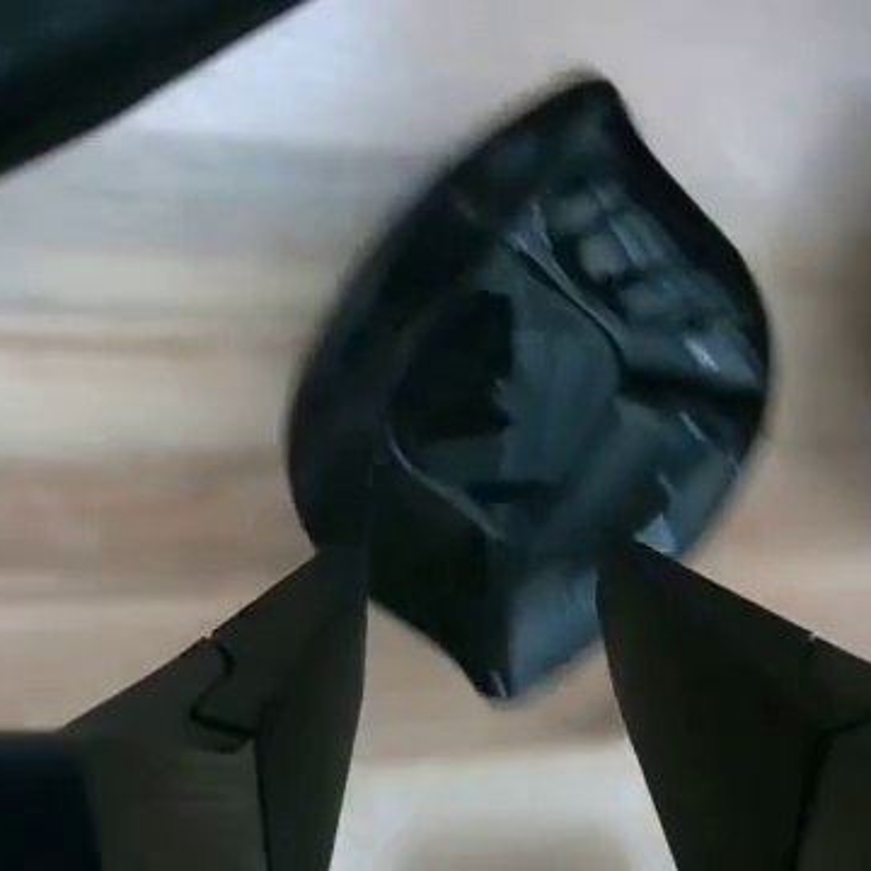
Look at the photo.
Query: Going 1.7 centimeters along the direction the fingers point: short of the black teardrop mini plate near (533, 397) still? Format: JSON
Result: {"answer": true}
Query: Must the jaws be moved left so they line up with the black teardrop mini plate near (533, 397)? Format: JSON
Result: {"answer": false}
